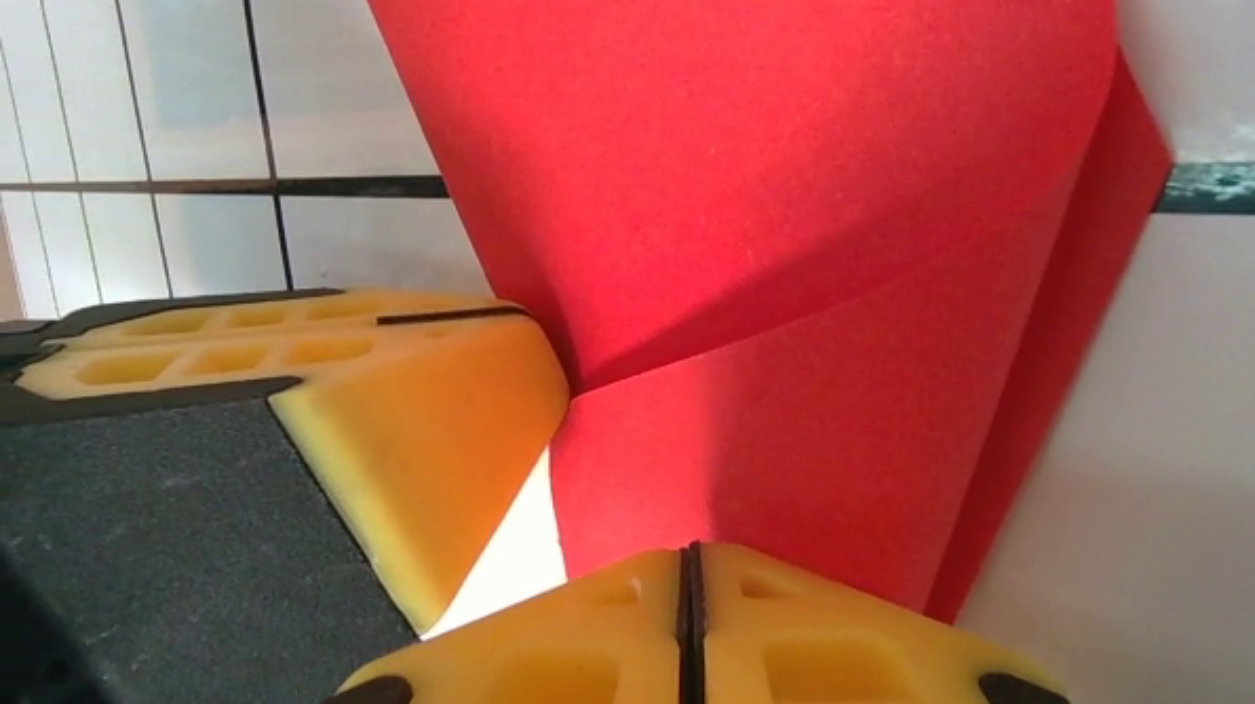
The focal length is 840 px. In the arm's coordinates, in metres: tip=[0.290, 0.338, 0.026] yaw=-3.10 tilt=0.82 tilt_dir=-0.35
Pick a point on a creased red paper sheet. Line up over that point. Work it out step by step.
Creased red paper sheet: pixel (751, 43)
Going straight down, the gripper lands at: (753, 555)
Gap right in the picture: about -0.001 m
Gap up in the picture: about 0.060 m
Picture right, in the arm's axes = (cos(yaw), sin(yaw)) = (cos(-3.10), sin(-3.10)) = (-0.999, -0.042)
Picture up, in the arm's axes = (-sin(yaw), cos(yaw)) = (0.042, -0.999)
Move = gap right * picture right + gap up * picture up = -0.001 * (-0.999, -0.042) + 0.060 * (0.042, -0.999) = (0.004, -0.060) m
New position = tip + move = (0.290, 0.338) + (0.004, -0.060) = (0.294, 0.278) m
Distance to move = sqrt(0.004^2 + (-0.060)^2) = 0.060 m
Lined up to begin with (within 0.02 m)? 0.060 >= 0.02, so no
